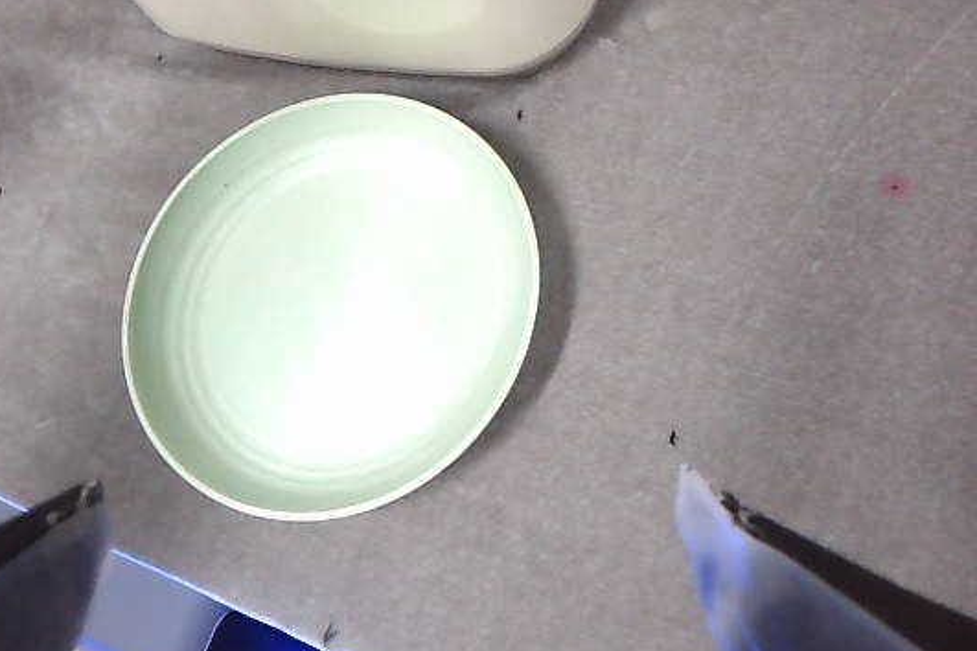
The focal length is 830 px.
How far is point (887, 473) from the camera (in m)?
0.30
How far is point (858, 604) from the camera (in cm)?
9.3
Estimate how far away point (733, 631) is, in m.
0.12
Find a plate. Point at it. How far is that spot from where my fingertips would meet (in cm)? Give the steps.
Where the fingertips would meet: at (402, 503), depth ≈ 13.4 cm
Plate: at (328, 317), depth ≈ 38.3 cm
Forward = object depth - fingertip depth = 38.3 - 13.4 = 24.9 cm
Right of the fingertips ≈ -3.4 cm
Down from the fingertips ≈ -3.8 cm
Straight-line distance = sqrt(forward^2 + right^2 + down^2) = sqrt(24.9^2 + (-3.4)^2 + (-3.8)^2) = 25.4 cm
